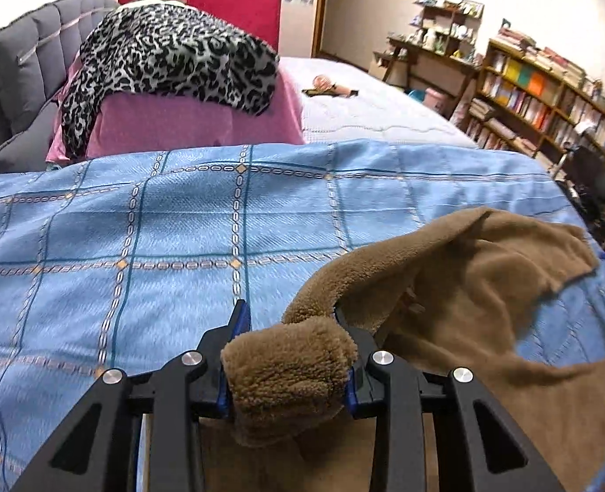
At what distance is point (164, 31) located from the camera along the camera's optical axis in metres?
0.527

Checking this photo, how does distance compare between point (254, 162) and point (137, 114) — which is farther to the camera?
point (137, 114)

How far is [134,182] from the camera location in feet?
0.929

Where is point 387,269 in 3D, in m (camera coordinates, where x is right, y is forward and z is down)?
(0.052, 0.160, 0.015)

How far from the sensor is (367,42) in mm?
3277

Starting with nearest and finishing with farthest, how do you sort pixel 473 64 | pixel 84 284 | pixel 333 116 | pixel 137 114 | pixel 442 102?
pixel 84 284 < pixel 137 114 < pixel 333 116 < pixel 473 64 < pixel 442 102

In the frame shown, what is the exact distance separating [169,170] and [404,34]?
3.751m

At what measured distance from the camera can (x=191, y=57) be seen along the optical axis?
51.8 centimetres

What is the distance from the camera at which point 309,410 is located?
0.251 ft

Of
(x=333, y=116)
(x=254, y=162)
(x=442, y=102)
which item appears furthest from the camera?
(x=442, y=102)

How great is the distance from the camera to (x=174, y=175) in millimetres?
295

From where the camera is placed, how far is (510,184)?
0.496 meters

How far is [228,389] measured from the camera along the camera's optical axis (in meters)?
0.072

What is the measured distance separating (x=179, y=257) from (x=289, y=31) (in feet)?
11.473

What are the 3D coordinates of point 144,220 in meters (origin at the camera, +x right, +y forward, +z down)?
(-0.186, 0.278, -0.030)

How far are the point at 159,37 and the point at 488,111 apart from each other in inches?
98.62

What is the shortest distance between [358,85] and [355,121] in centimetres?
71.5

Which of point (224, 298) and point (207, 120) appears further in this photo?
point (207, 120)

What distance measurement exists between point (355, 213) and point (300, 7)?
11.785ft

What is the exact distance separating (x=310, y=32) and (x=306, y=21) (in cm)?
18.9

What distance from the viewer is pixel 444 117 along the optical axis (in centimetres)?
228.9

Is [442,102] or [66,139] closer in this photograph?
[66,139]

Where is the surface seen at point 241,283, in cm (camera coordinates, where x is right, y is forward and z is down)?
(-6.3, 27.1, 3.9)
